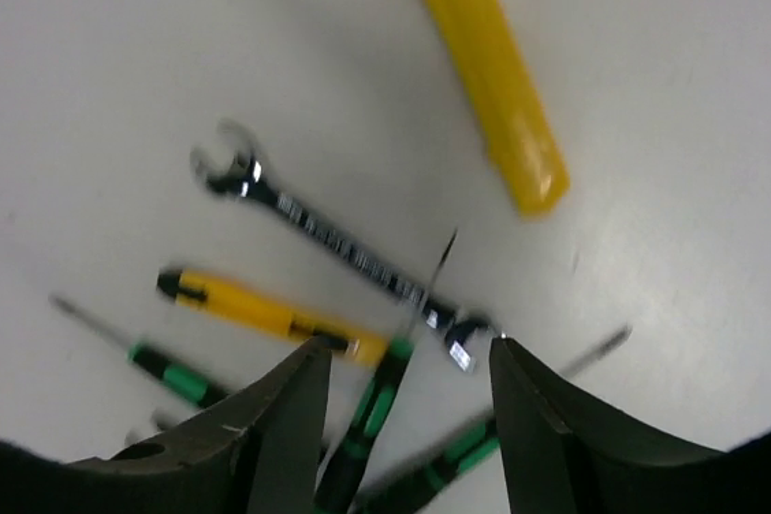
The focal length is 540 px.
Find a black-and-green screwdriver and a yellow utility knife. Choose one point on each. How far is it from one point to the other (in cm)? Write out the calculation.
Black-and-green screwdriver: pixel (346, 468), depth: about 22.7 cm
Yellow utility knife: pixel (209, 293), depth: about 22.8 cm
Difference in the image plane: about 9.4 cm
Depth difference = 22.8 - 22.7 = 0.1 cm
Straight-line distance = sqrt(difference in the image plane^2 + depth difference^2) = sqrt(9.4^2 + 0.1^2) = 9.4 cm
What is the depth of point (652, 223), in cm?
20.1
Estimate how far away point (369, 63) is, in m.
0.206
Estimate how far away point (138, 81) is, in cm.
22.2
